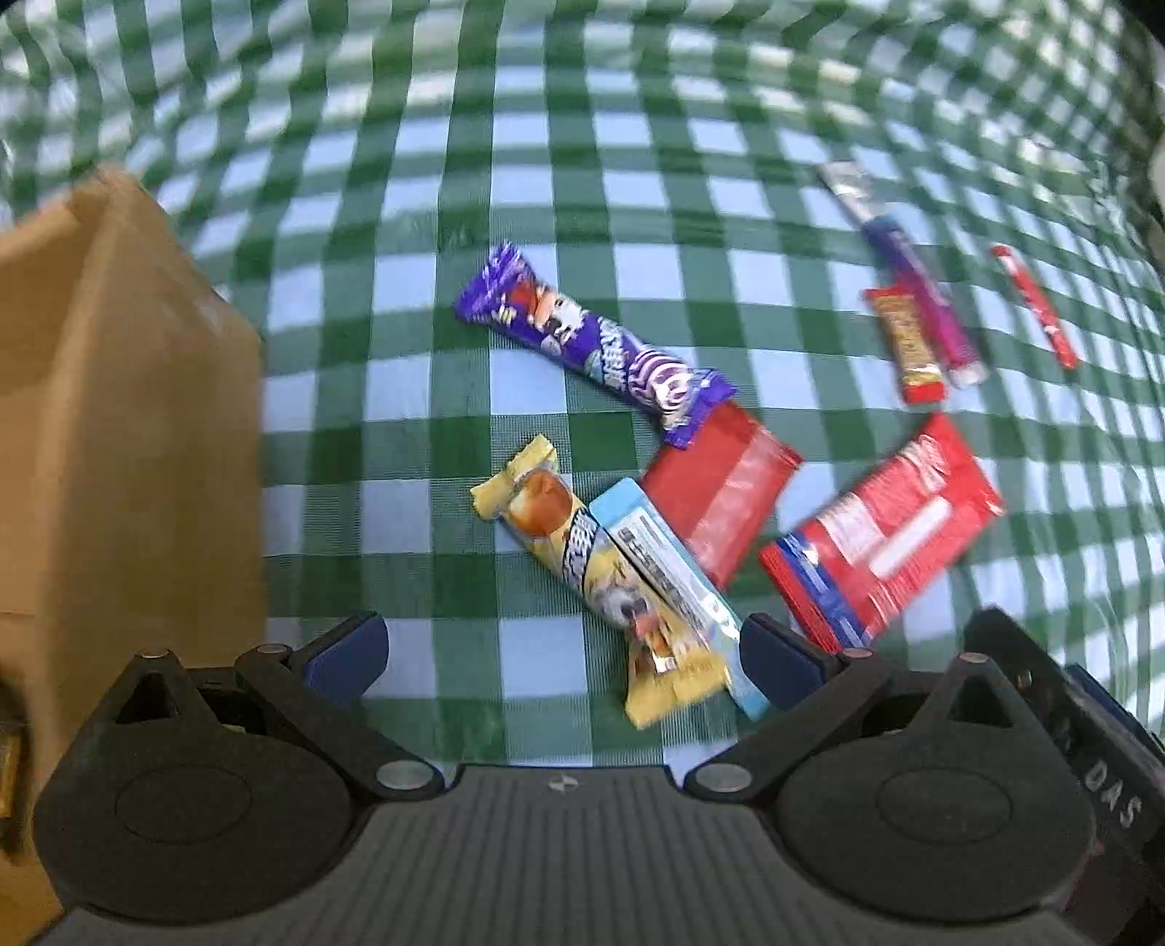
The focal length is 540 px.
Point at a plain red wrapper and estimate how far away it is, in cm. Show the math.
Pixel: (713, 490)
Edge pixels: (667, 446), (761, 524)
Size in pixels = √((761 - 667)² + (524 - 446)²) = 122 px
Real size ≈ 5.1 cm
Depth = focal length · real size / size in pixels = 540 · 5.1 / 122 = 22.6 cm
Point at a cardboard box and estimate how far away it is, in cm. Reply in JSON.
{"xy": [127, 369], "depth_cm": 11.1}
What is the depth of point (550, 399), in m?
0.23
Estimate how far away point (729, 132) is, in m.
0.28
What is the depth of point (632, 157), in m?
0.27
